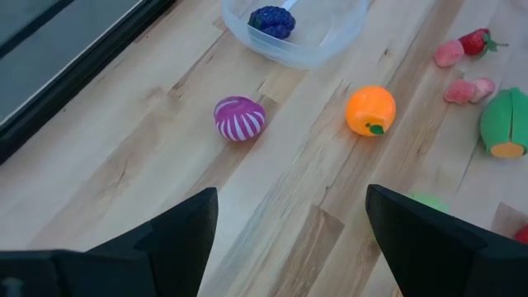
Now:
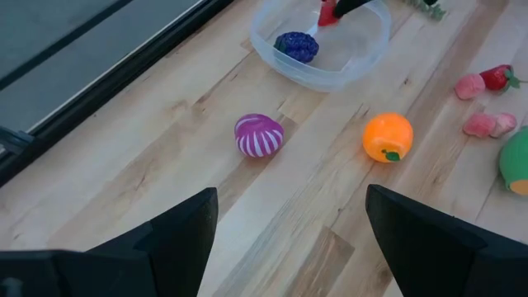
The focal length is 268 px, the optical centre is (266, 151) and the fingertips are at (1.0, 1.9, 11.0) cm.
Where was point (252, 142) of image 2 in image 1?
[233, 125]
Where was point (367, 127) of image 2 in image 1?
[349, 102]
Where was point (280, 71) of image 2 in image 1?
[257, 50]
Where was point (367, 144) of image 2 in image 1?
[350, 119]
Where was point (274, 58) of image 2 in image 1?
[249, 37]
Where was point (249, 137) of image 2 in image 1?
[230, 121]
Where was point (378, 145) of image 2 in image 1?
[361, 119]
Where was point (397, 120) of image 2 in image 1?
[378, 93]
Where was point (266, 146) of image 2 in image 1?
[248, 129]
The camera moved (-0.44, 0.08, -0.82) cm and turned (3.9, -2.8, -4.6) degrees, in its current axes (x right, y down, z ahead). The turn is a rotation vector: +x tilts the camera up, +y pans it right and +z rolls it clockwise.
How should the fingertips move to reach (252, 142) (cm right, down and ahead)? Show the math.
Same point in image 1: (233, 125)
Lens distortion: small
Corrected for the turn = (233, 125) rotated by (-3.9, 2.8, 4.6) degrees = (248, 141)
Disparity in x = 248 - 252 = -4 px, too small to triangulate
Depth ≈ 28.5 cm
Right of the camera = (x - centre x) × depth / focal length = (252 - 266) × 28.5 / 268 = -1.5 cm
Down from the camera = (y - centre y) × depth / focal length = (142 - 151) × 28.5 / 268 = -1.0 cm
Offset = (right, down, depth) - fingertips = (-1.5, -1.0, 28.5) - (1.0, 1.9, 11.0) = (-2.5, -2.9, 17.5) cm
Between the fingers? no
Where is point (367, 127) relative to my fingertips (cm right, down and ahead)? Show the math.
Same point in image 1: (349, 102)
Lens distortion: small
Corrected for the turn = (349, 102) rotated by (-3.9, 2.8, 4.6) degrees = (366, 127)
Disparity in x = 366 - 367 = -1 px, too small to triangulate
Depth ≈ 30.7 cm
Right of the camera = (x - centre x) × depth / focal length = (367 - 266) × 30.7 / 268 = 11.6 cm
Down from the camera = (y - centre y) × depth / focal length = (127 - 151) × 30.7 / 268 = -2.7 cm
Offset = (right, down, depth) - fingertips = (11.6, -2.7, 30.7) - (1.0, 1.9, 11.0) = (10.6, -4.6, 19.7) cm
Between the fingers? no
